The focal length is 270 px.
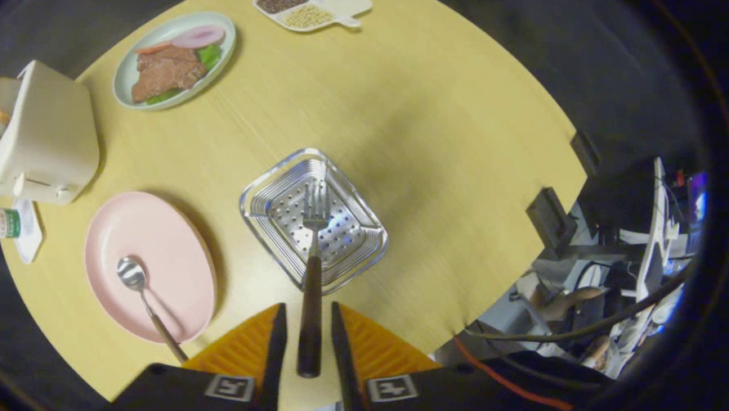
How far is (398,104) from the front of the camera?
309 mm

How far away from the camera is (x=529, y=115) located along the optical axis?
0.34m

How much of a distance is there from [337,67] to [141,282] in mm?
397

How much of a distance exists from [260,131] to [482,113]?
0.965 feet

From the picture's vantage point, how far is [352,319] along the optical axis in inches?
4.70

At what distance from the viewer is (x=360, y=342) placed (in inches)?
3.87

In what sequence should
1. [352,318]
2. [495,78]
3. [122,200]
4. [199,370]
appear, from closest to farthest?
1. [199,370]
2. [352,318]
3. [122,200]
4. [495,78]

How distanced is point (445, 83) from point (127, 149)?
44.5cm

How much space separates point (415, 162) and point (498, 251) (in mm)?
170

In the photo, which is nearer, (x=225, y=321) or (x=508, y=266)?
(x=225, y=321)

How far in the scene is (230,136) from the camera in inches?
10.74

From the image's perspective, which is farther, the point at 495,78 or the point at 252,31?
the point at 495,78

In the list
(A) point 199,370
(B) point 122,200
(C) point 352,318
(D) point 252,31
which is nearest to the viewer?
(A) point 199,370

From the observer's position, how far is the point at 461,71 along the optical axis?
0.33m

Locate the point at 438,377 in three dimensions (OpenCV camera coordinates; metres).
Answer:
(0.027, 0.062, 0.066)

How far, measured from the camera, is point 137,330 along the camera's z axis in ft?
0.66

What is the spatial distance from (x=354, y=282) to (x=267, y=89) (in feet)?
0.92

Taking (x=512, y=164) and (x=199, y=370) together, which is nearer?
(x=199, y=370)

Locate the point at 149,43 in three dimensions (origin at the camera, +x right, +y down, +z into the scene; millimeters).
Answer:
(-317, -296, 233)

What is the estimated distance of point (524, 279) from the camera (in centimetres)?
105.2

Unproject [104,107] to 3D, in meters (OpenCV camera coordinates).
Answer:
(-0.380, -0.174, 0.227)

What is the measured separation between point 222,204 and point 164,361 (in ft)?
0.91

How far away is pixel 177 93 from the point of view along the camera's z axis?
240 mm
